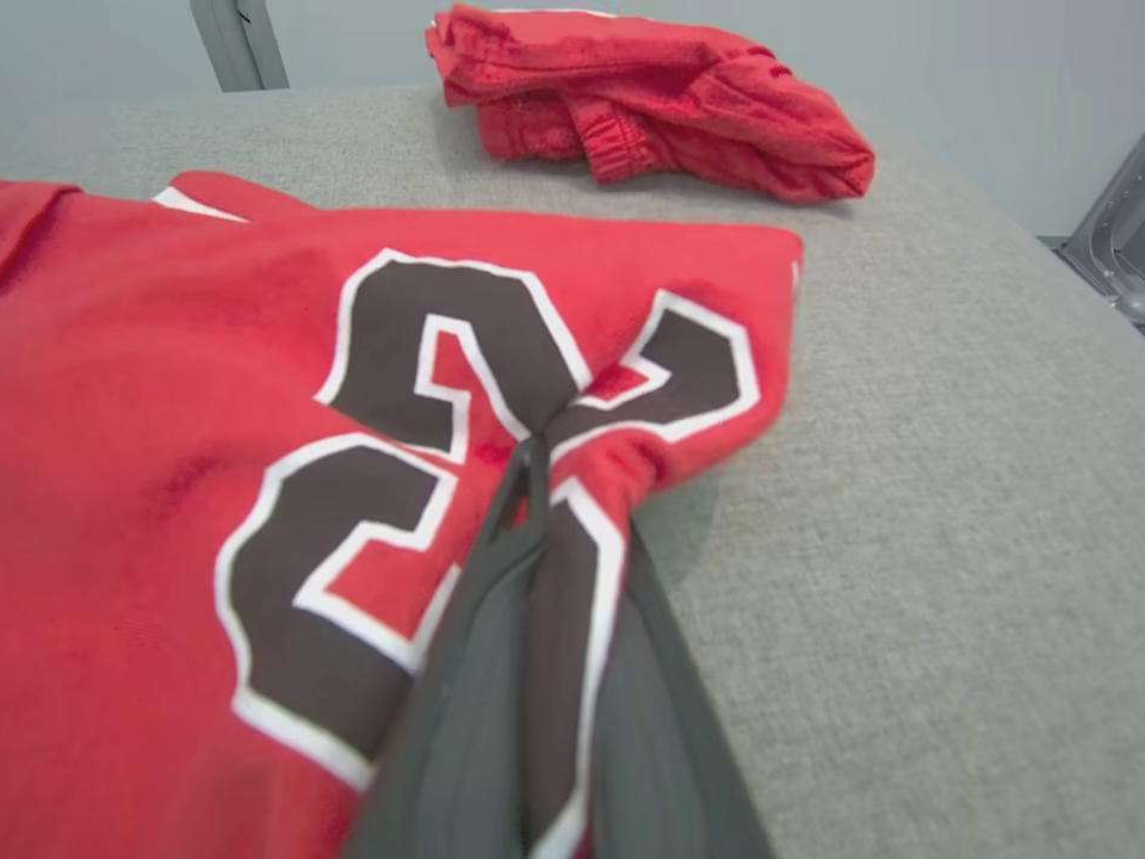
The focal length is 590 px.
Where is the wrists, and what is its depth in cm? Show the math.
Position in the image: (639, 94)
Edge pixels: (441, 81), (850, 124)
Apparent size = sqrt((850 - 441)**2 + (124 - 81)**2) = 411 px
Physical size ~ 14.4 cm
Depth = focal length * physical size / apparent size = 590 * 14.4 / 411 = 20.7 cm
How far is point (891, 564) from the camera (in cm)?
12.9
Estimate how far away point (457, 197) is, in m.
0.213
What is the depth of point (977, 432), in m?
0.156
